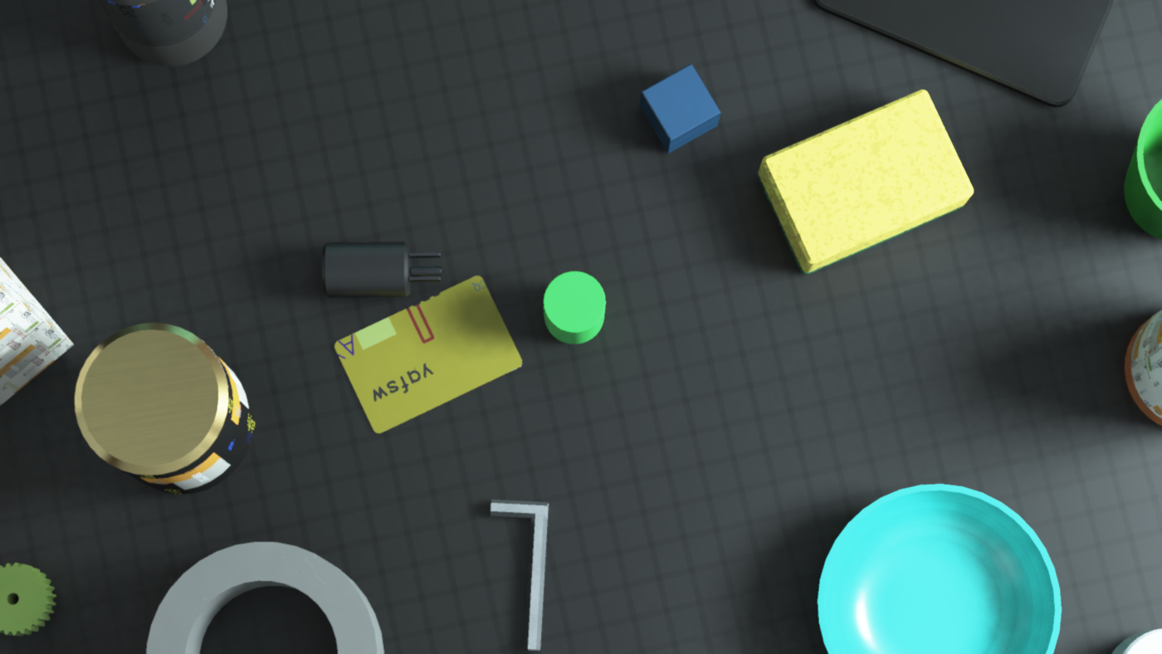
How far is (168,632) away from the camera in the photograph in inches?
48.44

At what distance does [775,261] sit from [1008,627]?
0.741 feet

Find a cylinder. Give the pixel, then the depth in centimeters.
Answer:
[573, 307], 126.5 centimeters

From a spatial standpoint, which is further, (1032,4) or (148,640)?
(1032,4)

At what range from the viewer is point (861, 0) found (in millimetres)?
1325

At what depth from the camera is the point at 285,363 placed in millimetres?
1300

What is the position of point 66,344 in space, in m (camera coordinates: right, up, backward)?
(-0.268, -0.009, -1.291)

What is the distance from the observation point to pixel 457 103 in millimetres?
1323

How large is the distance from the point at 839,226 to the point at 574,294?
0.142 metres

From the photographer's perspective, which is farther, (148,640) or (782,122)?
(782,122)

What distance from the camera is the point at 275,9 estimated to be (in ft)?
4.365

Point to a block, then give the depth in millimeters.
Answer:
(680,108), 1292 millimeters

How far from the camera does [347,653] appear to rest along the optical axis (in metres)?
1.229

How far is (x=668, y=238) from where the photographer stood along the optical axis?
4.305ft

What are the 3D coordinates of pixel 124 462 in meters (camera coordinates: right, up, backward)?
(-0.218, -0.065, -1.182)

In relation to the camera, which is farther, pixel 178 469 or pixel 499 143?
pixel 499 143

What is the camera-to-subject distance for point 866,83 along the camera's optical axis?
4.350 ft

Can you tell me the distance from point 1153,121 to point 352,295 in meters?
0.419

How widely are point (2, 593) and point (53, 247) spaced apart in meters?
0.185
